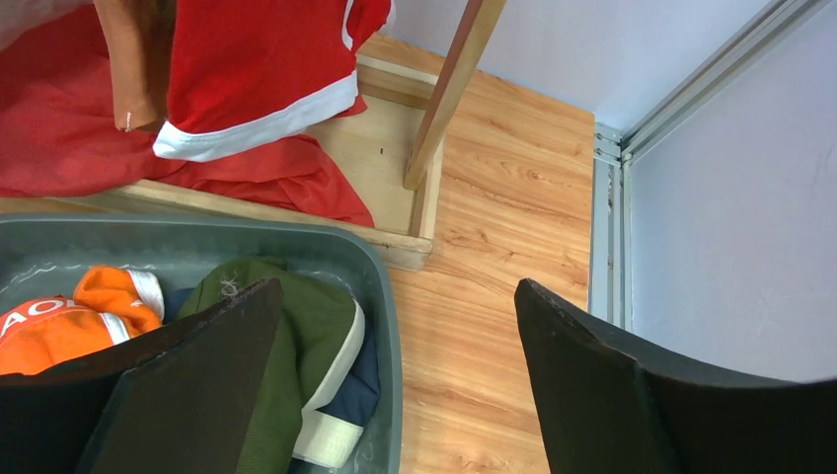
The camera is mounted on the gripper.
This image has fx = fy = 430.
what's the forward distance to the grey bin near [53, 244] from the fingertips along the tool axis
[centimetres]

14 cm

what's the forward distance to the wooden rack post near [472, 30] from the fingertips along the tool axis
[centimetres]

22 cm

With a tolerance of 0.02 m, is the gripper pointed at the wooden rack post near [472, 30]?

no

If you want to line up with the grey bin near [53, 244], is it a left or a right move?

left

